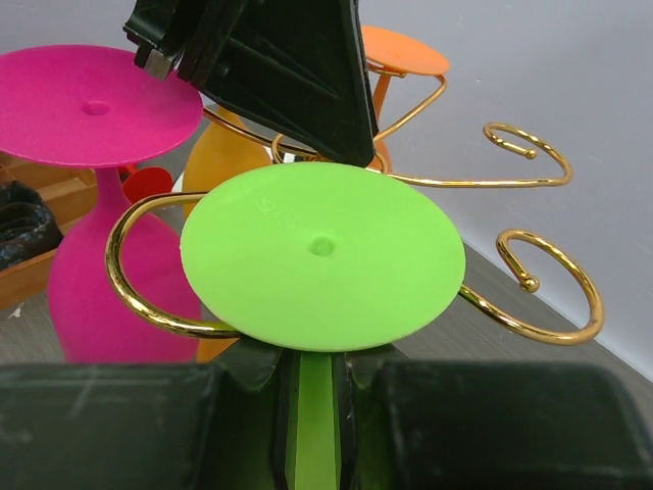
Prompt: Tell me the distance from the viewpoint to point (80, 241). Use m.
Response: around 0.201 m

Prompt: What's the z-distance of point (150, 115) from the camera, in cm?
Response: around 15.0 cm

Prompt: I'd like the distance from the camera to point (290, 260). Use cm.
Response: around 10.5 cm

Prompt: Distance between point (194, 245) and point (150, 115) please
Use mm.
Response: around 74 mm

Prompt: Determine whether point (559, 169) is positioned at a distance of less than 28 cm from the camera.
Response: no

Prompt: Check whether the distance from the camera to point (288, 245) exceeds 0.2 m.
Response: no

